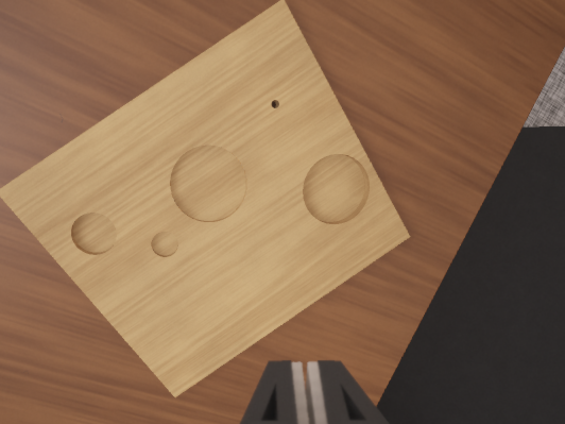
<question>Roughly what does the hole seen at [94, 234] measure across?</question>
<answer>0.9 inches</answer>
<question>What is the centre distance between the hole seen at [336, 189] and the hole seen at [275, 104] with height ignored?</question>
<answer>2.4 inches</answer>
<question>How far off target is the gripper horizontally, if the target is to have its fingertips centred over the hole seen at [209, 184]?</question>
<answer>0.7 inches</answer>
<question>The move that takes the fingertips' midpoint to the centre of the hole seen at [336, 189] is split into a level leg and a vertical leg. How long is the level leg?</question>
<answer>2.8 inches</answer>
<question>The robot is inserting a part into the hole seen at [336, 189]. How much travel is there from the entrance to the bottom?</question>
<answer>0.3 inches</answer>
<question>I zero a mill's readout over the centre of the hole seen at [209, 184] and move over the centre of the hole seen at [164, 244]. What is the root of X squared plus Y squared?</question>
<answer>1.7 inches</answer>
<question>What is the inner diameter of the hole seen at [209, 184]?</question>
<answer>1.7 inches</answer>
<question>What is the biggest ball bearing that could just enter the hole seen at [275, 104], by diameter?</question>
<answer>0.2 inches</answer>
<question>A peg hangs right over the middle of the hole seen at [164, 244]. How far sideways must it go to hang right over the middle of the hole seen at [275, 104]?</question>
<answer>3.9 inches</answer>
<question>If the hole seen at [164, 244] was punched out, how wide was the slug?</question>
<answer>0.6 inches</answer>
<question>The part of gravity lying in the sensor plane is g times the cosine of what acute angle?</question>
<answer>73 degrees</answer>
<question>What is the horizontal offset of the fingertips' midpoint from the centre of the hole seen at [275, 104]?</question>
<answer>2.8 inches</answer>
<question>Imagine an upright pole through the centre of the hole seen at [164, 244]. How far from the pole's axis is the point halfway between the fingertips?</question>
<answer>1.3 inches</answer>
